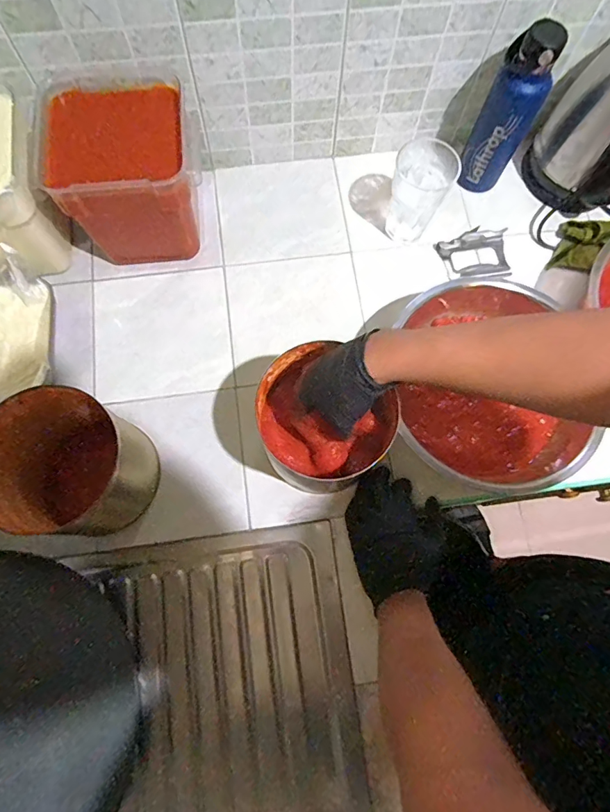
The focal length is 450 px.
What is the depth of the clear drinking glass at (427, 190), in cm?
67.6
